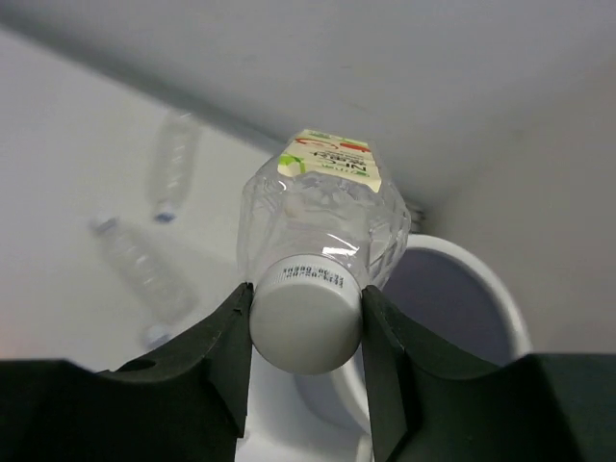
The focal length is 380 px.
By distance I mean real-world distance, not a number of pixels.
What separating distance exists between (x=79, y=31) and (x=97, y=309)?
551 millimetres

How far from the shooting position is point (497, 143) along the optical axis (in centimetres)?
69.5

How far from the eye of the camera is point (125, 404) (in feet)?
0.15

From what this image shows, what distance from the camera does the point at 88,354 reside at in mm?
537

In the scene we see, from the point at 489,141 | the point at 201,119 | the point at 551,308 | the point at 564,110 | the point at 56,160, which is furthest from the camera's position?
the point at 201,119

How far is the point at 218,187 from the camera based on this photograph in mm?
709

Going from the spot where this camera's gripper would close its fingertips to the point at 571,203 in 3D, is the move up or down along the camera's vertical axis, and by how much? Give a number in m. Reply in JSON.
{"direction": "up", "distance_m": 0.065}

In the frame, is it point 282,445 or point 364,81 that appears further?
point 364,81

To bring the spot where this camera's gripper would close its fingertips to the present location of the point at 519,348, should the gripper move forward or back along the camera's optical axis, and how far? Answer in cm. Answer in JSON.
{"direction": "forward", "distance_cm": 29.7}

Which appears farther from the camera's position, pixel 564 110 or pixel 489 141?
pixel 489 141

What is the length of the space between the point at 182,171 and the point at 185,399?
0.69 m

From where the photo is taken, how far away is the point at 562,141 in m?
0.56

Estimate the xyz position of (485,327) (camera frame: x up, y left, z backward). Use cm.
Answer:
(-12.0, -22.3, -49.2)

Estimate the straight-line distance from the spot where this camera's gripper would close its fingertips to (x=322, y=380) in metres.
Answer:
0.35

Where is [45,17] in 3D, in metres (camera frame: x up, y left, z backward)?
(0.421, 0.520, -0.725)

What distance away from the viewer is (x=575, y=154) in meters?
0.53

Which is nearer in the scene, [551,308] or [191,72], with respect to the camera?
[551,308]

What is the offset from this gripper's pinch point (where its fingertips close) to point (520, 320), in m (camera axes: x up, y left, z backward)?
(-0.083, -0.254, -0.312)

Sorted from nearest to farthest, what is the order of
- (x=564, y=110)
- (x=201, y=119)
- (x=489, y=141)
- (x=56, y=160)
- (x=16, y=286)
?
1. (x=16, y=286)
2. (x=564, y=110)
3. (x=56, y=160)
4. (x=489, y=141)
5. (x=201, y=119)

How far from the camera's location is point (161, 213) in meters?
0.65

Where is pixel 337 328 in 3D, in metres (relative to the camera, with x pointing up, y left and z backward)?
(-0.032, -0.008, -0.129)

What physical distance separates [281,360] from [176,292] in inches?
20.66

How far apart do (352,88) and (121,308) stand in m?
0.54

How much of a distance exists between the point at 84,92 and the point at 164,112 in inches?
5.59

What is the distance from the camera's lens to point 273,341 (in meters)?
0.13

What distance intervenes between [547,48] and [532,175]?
0.18 m

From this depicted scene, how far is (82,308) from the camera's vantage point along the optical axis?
0.56 metres
